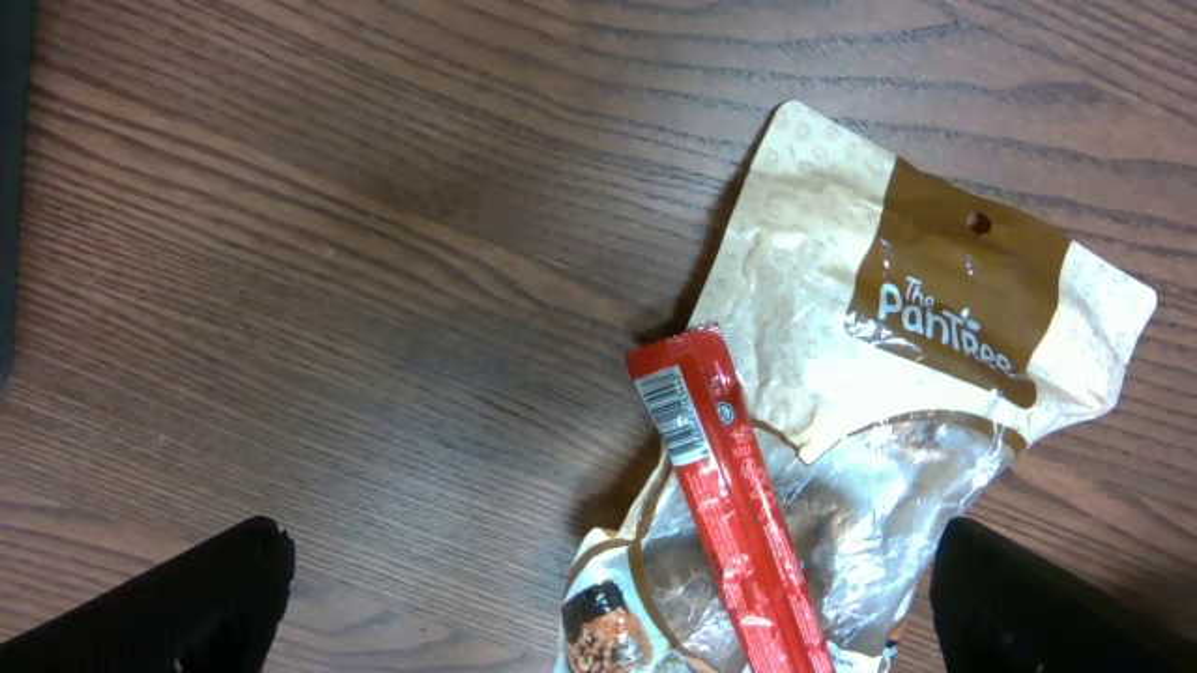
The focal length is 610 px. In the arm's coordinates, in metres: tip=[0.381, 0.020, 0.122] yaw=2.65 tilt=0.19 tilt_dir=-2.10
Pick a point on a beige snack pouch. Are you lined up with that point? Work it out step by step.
Beige snack pouch: at (932, 326)
Where the gripper would land: (596, 338)
Gap right in the image ≈ 0.108 m
Gap up in the image ≈ 0.011 m
Image right, in the arm's axes = (cos(yaw), sin(yaw)) = (cos(2.65), sin(2.65)) = (-0.882, 0.472)
Image up, in the arm's axes = (-sin(yaw), cos(yaw)) = (-0.472, -0.882)
Move = gap right * image right + gap up * image up = 0.108 * (-0.882, 0.472) + 0.011 * (-0.472, -0.882) = (-0.100, 0.041) m
Target = tip + move = (0.381, 0.020) + (-0.100, 0.041) = (0.281, 0.061) m
Distance to move = sqrt((-0.100)^2 + 0.041^2) = 0.108 m
Lined up (within 0.02 m)? 0.108 >= 0.02, so no
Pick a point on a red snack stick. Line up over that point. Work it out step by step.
Red snack stick: at (683, 372)
Where the gripper would land: (596, 338)
Gap right in the image ≈ 0.028 m
Gap up in the image ≈ -0.006 m
Image right, in the arm's axes = (cos(yaw), sin(yaw)) = (cos(2.65), sin(2.65)) = (-0.882, 0.472)
Image up, in the arm's axes = (-sin(yaw), cos(yaw)) = (-0.472, -0.882)
Move = gap right * image right + gap up * image up = 0.028 * (-0.882, 0.472) + (-0.006) * (-0.472, -0.882) = (-0.022, 0.019) m
Target = tip + move = (0.381, 0.020) + (-0.022, 0.019) = (0.359, 0.039) m
Distance to move = sqrt((-0.022)^2 + 0.019^2) = 0.029 m
Lined up before the move (within 0.02 m)? 0.029 >= 0.02, so no
